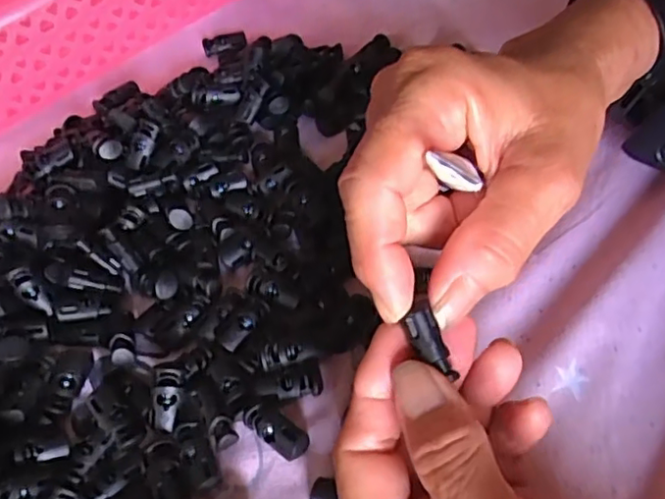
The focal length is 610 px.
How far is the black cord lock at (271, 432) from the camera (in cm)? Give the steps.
Edge pixels: (251, 407), (304, 454)
Actual size ≈ 2.9 cm
Size in pixels = sqrt((304 - 251)^2 + (454 - 407)^2) = 71 px
Depth = focal length * actual size / size in pixels = 610 * 2.9 / 71 = 24.9 cm
